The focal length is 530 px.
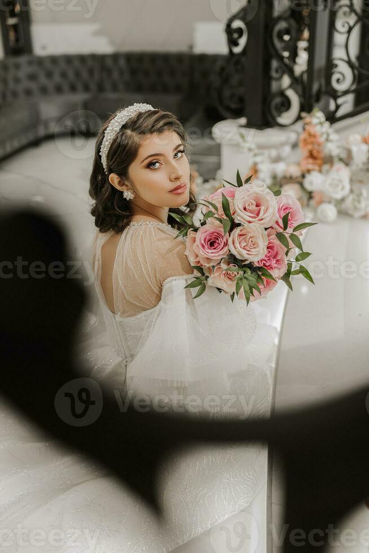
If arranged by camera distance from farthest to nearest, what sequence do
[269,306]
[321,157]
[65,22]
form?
[65,22]
[321,157]
[269,306]

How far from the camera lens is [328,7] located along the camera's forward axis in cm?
300

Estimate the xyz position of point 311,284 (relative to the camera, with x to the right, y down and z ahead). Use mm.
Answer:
(534, 32, 2244)

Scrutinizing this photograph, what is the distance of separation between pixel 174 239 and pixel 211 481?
26.2 inches

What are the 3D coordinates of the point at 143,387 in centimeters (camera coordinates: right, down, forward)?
(-11, 31, 148)

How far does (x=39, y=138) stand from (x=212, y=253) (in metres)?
5.68

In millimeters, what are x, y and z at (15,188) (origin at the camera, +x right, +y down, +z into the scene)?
(-1382, -722, 4352)

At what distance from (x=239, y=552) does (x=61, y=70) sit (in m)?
6.71

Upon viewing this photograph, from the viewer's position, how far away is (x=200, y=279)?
1310mm

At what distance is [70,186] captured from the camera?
4191 millimetres

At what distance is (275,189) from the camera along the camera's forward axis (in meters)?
1.40

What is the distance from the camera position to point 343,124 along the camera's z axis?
3.18 metres

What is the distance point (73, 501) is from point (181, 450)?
0.33m

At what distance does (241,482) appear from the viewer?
1469 millimetres

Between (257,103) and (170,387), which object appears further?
(257,103)

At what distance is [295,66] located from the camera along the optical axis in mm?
3477

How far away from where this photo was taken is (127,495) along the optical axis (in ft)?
4.70

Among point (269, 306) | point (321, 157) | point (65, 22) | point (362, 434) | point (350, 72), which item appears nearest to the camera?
point (362, 434)

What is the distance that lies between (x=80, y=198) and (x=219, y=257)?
5.95ft

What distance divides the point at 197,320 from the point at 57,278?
496 mm

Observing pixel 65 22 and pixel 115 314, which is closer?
pixel 115 314

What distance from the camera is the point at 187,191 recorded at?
1.40 metres

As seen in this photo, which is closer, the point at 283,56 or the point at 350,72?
the point at 283,56
